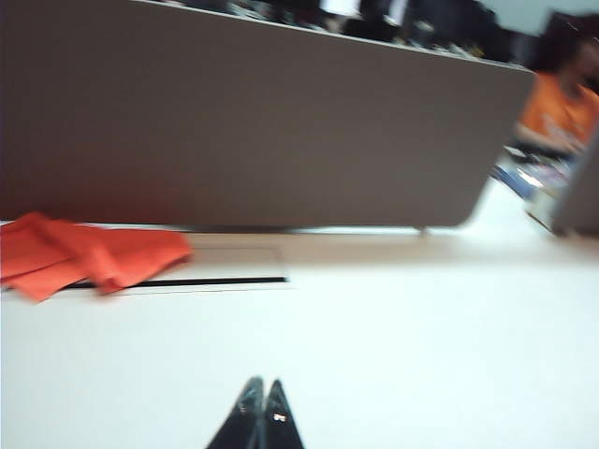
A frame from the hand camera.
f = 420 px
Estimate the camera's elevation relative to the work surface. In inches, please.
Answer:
about 16.0 inches
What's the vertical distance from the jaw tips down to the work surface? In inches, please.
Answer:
about 12.8 inches
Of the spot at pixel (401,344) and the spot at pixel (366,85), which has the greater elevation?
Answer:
the spot at pixel (366,85)
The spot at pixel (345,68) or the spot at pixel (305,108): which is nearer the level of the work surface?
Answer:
the spot at pixel (305,108)
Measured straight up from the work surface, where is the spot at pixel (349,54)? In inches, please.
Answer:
about 12.9 inches
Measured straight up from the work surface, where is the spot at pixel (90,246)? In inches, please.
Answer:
about 1.5 inches
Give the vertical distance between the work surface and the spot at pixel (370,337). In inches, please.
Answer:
about 0.0 inches
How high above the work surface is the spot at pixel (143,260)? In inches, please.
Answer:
about 0.7 inches
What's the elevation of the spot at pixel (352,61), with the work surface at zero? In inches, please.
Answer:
about 12.5 inches
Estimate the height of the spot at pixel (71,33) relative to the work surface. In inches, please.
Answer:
about 11.9 inches
